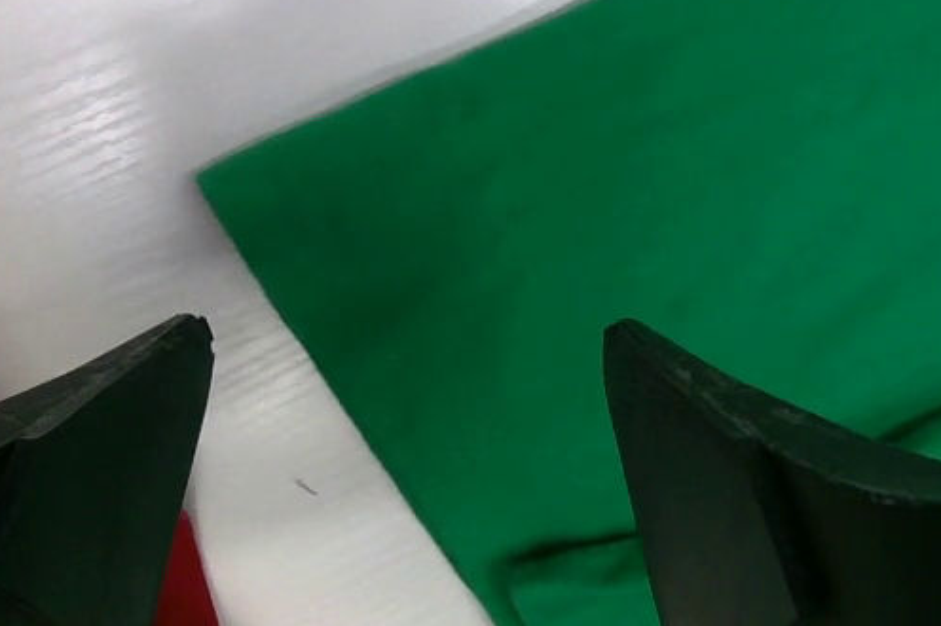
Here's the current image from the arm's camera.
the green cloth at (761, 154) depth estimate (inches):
7
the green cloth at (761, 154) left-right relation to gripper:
right
